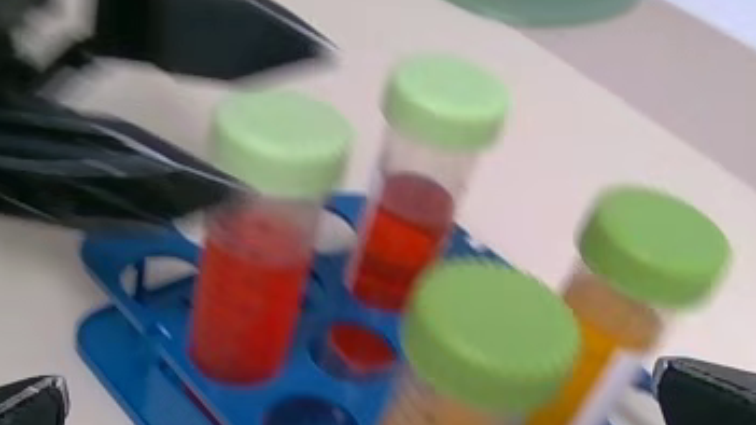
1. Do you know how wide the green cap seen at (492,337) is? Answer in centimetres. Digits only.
3.1
